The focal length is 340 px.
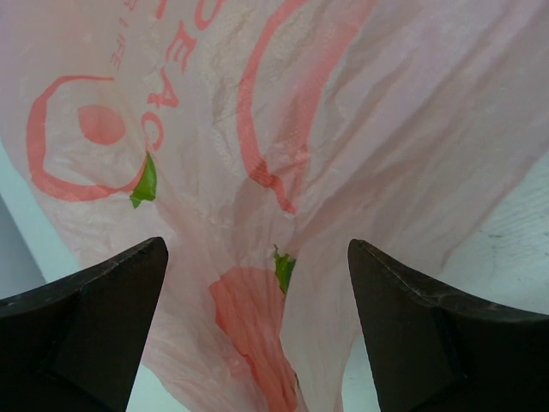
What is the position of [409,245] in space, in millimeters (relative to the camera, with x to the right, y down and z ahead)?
(89, 23, 211)

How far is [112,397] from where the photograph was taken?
10.3cm

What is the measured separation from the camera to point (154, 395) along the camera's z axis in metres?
0.43

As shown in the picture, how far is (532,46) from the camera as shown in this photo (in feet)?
0.56

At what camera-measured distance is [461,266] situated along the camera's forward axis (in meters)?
0.21

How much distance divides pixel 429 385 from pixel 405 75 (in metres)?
0.17

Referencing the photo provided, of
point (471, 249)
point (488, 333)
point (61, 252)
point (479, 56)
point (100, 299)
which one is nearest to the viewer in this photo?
point (488, 333)

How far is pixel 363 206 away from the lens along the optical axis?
0.678 ft

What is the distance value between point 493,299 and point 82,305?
226 mm

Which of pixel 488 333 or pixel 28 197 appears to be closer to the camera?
pixel 488 333

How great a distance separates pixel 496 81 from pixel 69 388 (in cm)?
23.0

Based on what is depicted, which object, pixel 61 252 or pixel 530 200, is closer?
pixel 530 200

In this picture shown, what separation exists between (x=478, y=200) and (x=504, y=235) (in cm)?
2.5

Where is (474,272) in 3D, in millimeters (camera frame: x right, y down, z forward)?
(130, 40, 209)

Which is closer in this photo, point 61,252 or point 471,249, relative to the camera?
point 471,249

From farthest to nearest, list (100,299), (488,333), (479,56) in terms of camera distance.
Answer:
(479,56) > (100,299) > (488,333)

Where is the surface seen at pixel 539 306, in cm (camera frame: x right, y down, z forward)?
(15.9, 5.7, 19.6)

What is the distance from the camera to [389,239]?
21.1 cm

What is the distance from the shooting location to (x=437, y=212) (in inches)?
8.11

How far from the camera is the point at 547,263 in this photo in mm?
189

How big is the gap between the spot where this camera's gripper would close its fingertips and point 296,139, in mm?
78

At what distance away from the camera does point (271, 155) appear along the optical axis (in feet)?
0.64

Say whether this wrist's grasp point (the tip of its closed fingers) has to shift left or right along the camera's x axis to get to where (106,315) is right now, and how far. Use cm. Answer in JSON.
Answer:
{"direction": "left", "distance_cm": 4.3}

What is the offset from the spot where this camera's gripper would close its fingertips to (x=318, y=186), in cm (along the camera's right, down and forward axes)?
(3.6, -3.0, 5.2)

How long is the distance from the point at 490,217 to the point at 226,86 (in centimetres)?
17.5

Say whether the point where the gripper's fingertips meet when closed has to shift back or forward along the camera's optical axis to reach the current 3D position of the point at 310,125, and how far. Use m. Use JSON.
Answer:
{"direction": "forward", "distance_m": 0.048}

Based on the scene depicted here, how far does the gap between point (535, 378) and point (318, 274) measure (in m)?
0.16
